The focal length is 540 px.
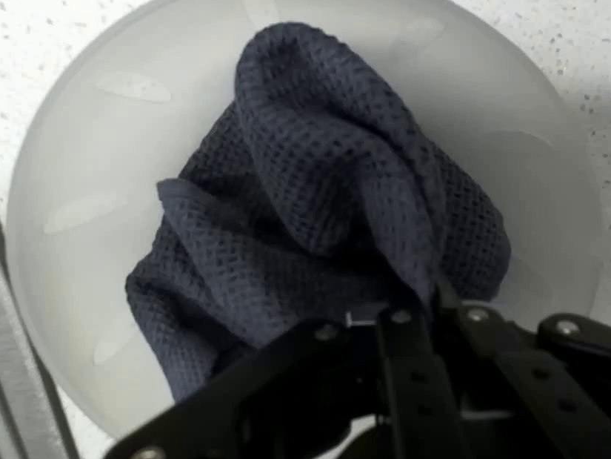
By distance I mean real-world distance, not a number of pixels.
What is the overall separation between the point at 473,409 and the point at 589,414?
37mm

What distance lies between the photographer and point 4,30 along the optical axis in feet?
0.79

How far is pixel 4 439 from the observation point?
312 mm

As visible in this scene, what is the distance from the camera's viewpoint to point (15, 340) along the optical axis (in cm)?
29.0

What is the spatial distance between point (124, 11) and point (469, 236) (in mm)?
172

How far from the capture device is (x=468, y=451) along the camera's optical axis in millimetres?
78

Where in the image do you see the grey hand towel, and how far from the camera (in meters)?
(306, 145), 0.175 meters

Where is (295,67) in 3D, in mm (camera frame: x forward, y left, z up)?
(192, 3, 57)

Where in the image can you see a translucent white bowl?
(75, 145)

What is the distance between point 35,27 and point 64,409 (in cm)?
20.7

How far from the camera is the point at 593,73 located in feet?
0.80

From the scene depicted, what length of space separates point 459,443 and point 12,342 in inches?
10.93

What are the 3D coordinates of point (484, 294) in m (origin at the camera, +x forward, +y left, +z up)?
(0.190, -0.063, -0.023)

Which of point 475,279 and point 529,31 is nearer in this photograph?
point 475,279

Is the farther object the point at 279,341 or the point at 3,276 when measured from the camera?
the point at 3,276

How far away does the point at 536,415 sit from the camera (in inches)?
3.47

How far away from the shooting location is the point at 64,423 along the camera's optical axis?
31.4 cm

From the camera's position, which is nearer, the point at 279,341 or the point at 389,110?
the point at 279,341

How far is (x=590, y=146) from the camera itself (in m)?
0.26
